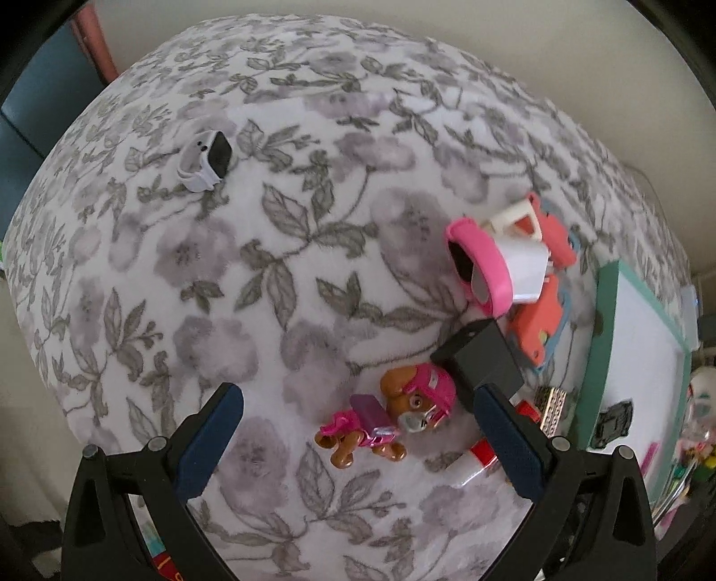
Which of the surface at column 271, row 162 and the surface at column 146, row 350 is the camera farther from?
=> surface at column 271, row 162
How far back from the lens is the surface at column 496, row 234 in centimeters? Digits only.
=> 14.2
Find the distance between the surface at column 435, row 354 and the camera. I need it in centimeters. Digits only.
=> 16.6
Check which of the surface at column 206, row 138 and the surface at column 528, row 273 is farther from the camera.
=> surface at column 206, row 138
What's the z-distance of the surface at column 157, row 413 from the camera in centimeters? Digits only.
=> 14.8
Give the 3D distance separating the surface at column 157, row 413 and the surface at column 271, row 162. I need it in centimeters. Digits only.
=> 21.2
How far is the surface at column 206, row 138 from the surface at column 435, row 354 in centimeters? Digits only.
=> 23.9
